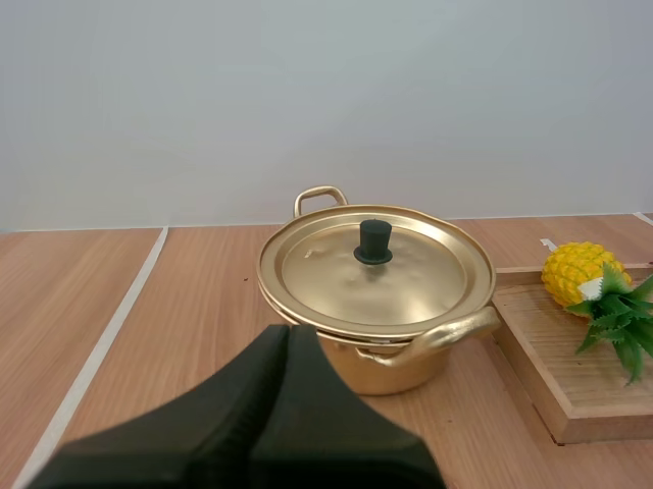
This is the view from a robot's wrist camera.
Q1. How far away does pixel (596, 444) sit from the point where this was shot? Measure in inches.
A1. 9.6in

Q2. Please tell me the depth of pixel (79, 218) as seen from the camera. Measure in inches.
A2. 18.5in

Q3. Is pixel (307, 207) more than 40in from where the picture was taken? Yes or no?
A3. No

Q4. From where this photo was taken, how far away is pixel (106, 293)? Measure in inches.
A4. 14.6in

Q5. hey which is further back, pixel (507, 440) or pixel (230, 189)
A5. Pixel (230, 189)

